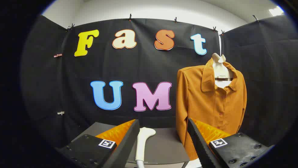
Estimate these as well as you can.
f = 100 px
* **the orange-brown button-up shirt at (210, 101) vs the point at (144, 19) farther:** the point at (144, 19)
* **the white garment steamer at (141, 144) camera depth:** 36.8 centimetres
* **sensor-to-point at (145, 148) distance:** 36.7 centimetres
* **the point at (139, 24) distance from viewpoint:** 84.3 centimetres
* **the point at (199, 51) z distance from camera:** 93.7 centimetres
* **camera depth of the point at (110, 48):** 83.2 centimetres
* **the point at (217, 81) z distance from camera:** 37.0 centimetres
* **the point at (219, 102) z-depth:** 35.8 centimetres
